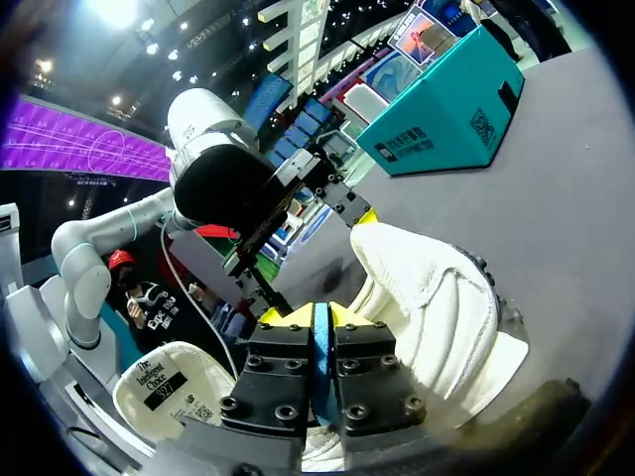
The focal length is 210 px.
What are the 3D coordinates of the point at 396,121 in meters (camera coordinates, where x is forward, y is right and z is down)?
(0.300, 0.123, -0.177)

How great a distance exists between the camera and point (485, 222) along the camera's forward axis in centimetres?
16.5

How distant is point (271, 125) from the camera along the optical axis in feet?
21.740

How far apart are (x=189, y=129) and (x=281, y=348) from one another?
23.8cm

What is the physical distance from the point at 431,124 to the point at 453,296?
260mm

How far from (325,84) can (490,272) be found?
8510 millimetres

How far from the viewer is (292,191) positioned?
172 millimetres

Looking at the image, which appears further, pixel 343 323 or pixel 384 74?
pixel 384 74

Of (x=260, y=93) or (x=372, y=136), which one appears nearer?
(x=372, y=136)

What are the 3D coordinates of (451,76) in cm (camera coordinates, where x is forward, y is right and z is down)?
(17.7, 16.5, -19.4)

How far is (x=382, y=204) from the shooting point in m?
0.466

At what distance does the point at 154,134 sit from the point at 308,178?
22.033 feet

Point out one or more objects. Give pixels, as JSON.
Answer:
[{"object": "insole", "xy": [319, 358]}]

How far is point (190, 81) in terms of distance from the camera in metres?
3.776

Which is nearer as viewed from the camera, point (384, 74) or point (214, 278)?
point (214, 278)

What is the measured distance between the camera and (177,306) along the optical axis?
1.151 meters

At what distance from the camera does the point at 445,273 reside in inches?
2.91

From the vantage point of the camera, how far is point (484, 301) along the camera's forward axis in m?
0.067
